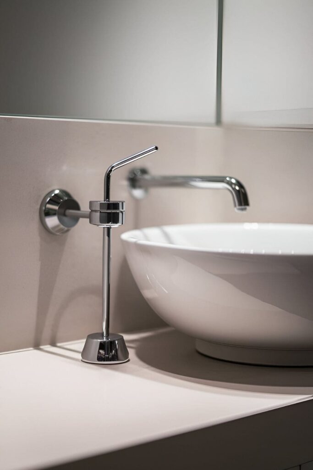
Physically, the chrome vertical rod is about 141 millimetres in length.
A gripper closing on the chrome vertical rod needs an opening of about 10 millimetres.
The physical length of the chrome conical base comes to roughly 56 millimetres.
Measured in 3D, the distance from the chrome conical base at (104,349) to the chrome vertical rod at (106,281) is 86 millimetres.
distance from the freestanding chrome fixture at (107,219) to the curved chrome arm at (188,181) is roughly 189 millimetres
